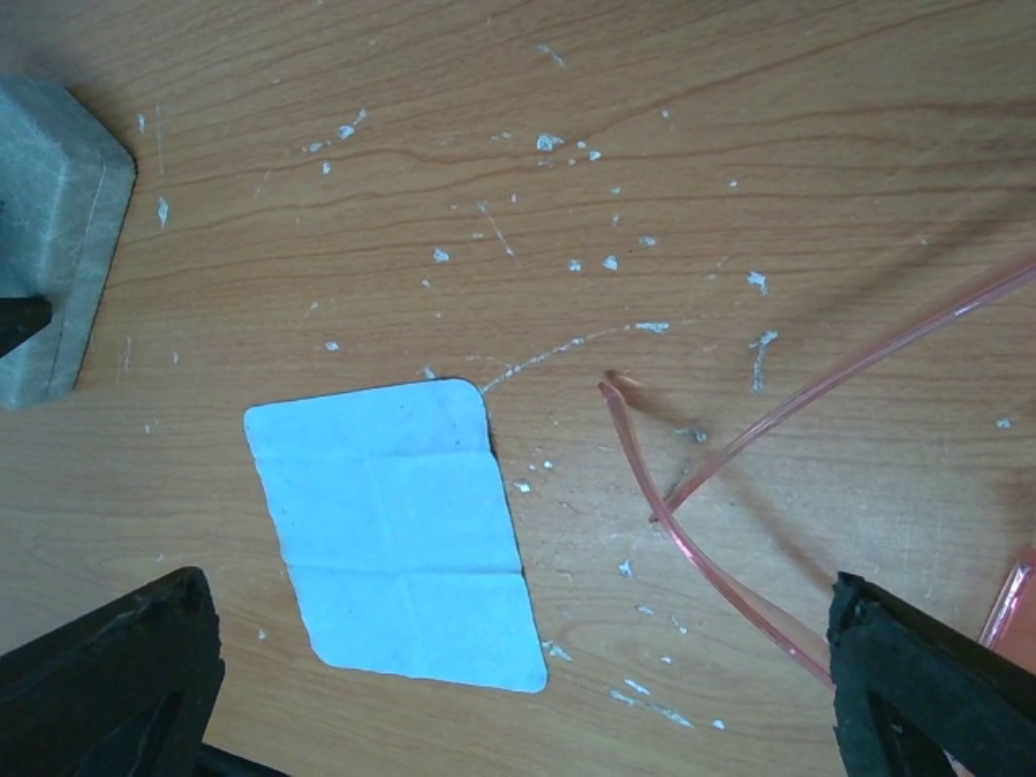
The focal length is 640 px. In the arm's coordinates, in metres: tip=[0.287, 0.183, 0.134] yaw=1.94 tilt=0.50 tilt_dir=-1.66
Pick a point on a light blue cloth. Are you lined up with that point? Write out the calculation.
Light blue cloth: pixel (382, 484)
Where the gripper would land: (701, 391)
Offset right in the picture ≈ -0.130 m
Offset up in the picture ≈ -0.057 m
Picture right, in the arm's axes = (cos(yaw), sin(yaw)) = (cos(1.94), sin(1.94)) = (-0.361, 0.933)
Picture up, in the arm's axes = (-sin(yaw), cos(yaw)) = (-0.933, -0.361)
Move = offset right * picture right + offset up * picture up = -0.130 * (-0.361, 0.933) + (-0.057) * (-0.933, -0.361) = (0.100, -0.101) m
Goal = tip + move = (0.287, 0.183) + (0.100, -0.101) = (0.387, 0.082) m
Distance to move = sqrt(0.100^2 + (-0.101)^2) = 0.142 m
Lined up (within 0.02 m)? 0.142 >= 0.02, so no
